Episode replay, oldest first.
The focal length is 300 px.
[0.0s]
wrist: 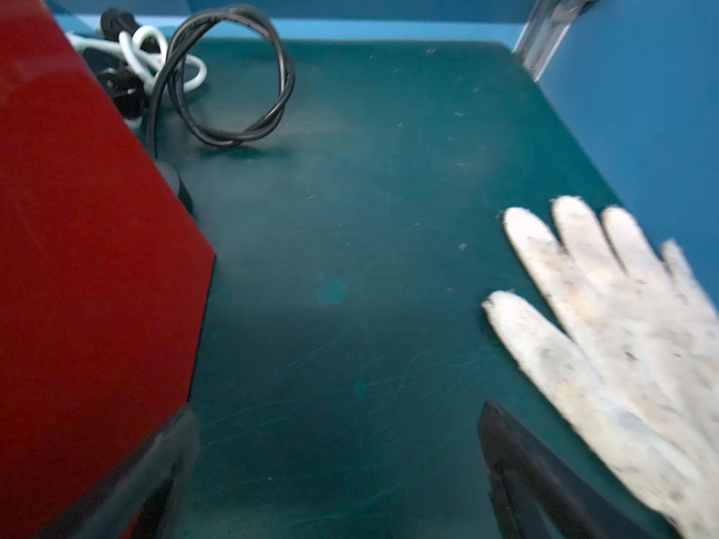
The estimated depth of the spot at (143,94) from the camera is 9.1 inches.
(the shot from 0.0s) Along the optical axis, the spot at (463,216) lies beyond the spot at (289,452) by 3.7 inches.
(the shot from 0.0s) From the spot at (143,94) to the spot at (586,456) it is 14.8 inches.
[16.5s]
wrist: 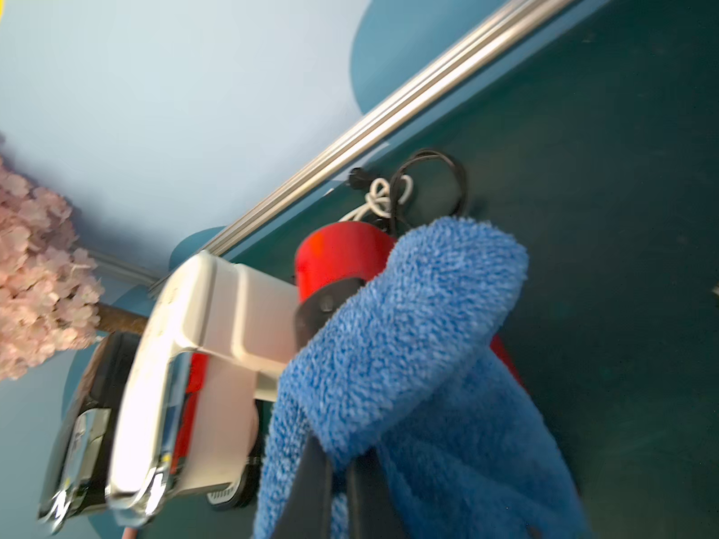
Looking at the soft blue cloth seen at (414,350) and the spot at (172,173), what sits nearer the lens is the soft blue cloth seen at (414,350).
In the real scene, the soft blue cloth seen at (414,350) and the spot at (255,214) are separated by 23.0 inches, point to point.
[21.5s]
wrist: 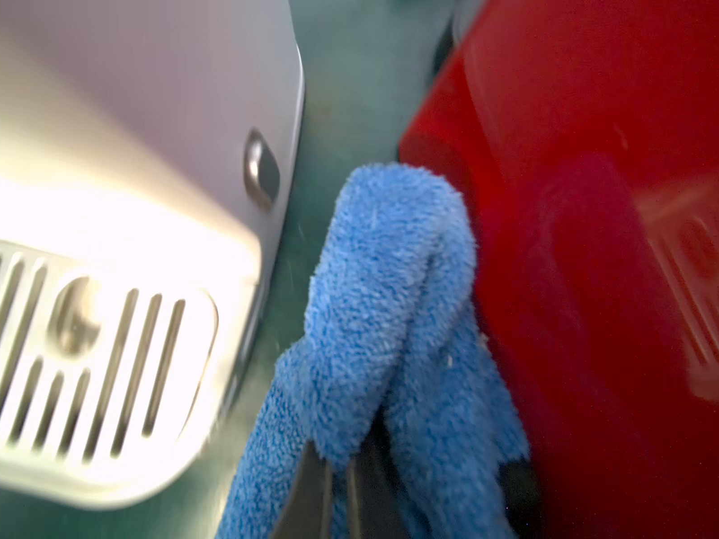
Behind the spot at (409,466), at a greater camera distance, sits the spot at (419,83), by 2.7 inches.
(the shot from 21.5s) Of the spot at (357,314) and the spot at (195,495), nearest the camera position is the spot at (357,314).
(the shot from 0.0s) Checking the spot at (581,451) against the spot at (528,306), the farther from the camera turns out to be the spot at (528,306).
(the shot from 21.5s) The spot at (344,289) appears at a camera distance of 3.6 inches.
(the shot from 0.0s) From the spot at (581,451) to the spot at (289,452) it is 5.9 inches.
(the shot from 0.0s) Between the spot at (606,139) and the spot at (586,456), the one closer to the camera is the spot at (586,456).
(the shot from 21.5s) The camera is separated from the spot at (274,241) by 4.9 inches.
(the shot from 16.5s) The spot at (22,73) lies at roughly 15.3 inches from the camera.
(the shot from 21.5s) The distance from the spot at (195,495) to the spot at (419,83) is 8.1 inches.
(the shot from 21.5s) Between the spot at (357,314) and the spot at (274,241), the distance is 2.2 inches.
